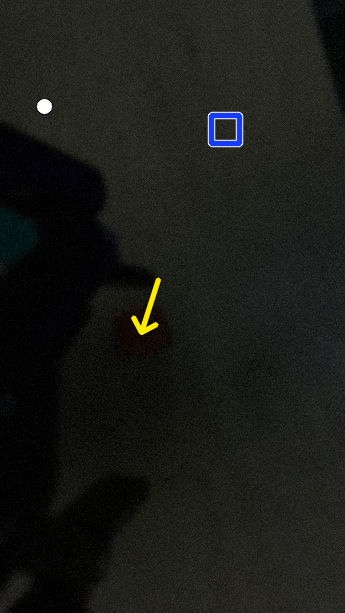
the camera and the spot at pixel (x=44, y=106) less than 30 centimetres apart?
Nope
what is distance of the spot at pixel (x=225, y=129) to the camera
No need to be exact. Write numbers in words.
Thirty-five centimetres
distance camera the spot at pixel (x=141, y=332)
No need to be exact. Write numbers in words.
Thirty centimetres
